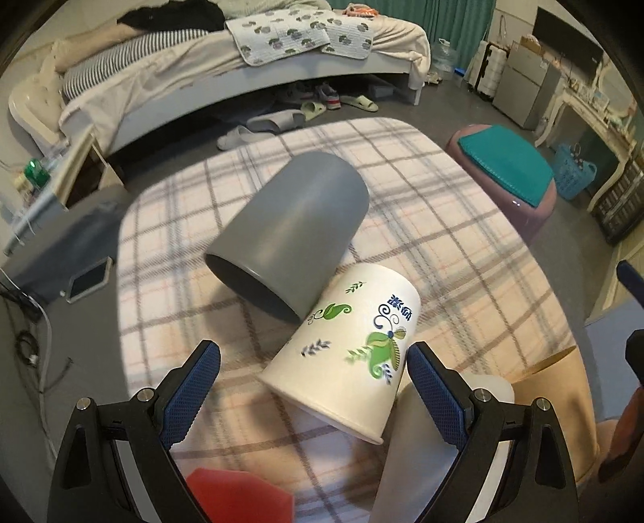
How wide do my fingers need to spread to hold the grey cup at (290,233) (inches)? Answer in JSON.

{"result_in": 2.5}

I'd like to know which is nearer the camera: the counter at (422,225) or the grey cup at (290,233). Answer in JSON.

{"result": "grey cup"}

